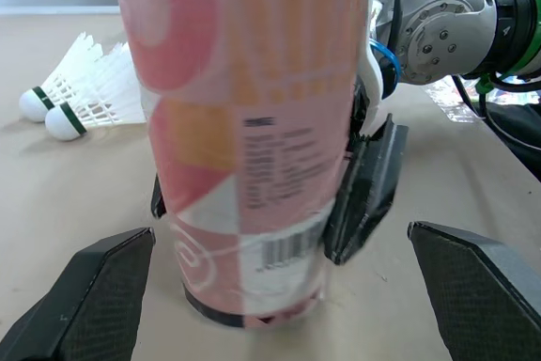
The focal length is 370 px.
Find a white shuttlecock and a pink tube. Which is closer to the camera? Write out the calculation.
White shuttlecock: pixel (56, 91), depth ≈ 30.1 cm
Pink tube: pixel (246, 63), depth ≈ 7.9 cm
Depths: 7.9 < 30.1
Answer: pink tube
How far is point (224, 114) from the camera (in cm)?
8.6
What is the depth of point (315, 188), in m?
0.11
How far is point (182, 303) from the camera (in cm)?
15.4
